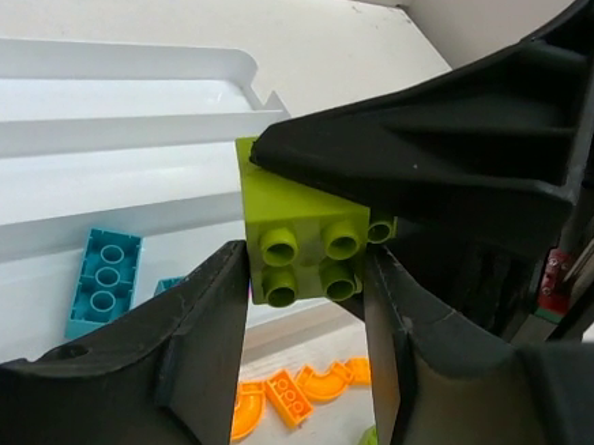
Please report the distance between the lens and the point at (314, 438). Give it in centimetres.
About 32.9 cm.
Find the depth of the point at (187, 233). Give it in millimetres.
383 mm from the camera.
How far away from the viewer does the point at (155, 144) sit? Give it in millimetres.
It's roughly 421 mm from the lens.
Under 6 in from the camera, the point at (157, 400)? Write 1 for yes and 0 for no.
1
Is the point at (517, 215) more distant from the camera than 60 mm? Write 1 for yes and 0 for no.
1
